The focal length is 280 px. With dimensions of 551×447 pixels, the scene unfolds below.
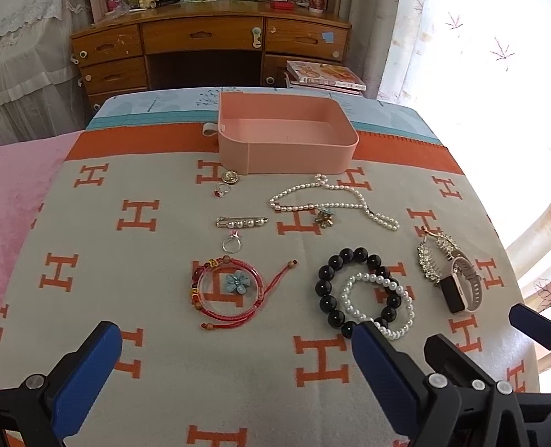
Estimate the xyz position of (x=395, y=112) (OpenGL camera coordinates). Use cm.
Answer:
(26.0, 23.4, -51.3)

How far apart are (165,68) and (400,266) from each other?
1.32 meters

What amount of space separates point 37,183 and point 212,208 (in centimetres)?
50.5

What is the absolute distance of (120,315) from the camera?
0.687 ft

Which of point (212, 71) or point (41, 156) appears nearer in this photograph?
point (41, 156)

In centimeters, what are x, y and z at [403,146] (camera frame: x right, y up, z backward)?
(22.3, 13.3, -42.6)

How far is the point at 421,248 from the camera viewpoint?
0.29m

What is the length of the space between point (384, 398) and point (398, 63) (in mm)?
897

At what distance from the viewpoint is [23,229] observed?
1.265 ft

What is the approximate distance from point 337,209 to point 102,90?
1266 mm

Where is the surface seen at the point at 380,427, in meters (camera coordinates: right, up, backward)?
(0.097, -0.170, -0.176)

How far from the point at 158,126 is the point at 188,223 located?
209 millimetres

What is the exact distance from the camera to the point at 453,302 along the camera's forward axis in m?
0.24

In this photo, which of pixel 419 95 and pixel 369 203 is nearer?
pixel 369 203

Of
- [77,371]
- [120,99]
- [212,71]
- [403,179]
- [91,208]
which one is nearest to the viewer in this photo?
[77,371]

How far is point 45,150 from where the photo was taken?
1.727ft

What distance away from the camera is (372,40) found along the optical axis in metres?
0.81

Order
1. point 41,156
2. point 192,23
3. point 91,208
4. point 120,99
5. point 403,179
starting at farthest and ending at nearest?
point 192,23 → point 41,156 → point 120,99 → point 403,179 → point 91,208

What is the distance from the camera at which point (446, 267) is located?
27.5cm

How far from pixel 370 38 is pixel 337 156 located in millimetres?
847

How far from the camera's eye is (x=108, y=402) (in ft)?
0.53

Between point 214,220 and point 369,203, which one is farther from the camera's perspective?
point 369,203

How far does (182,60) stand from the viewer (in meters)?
1.21
